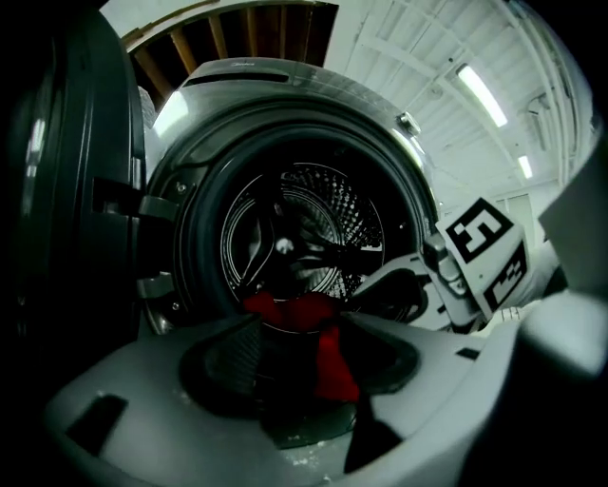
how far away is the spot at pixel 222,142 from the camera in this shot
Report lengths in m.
0.143
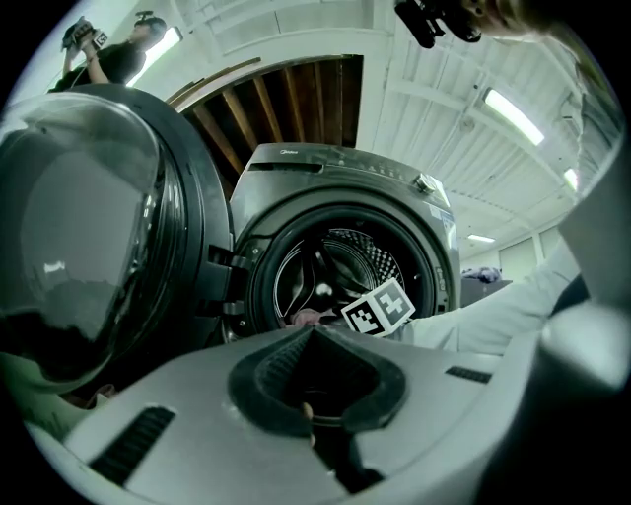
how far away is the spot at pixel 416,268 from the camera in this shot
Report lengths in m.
0.297
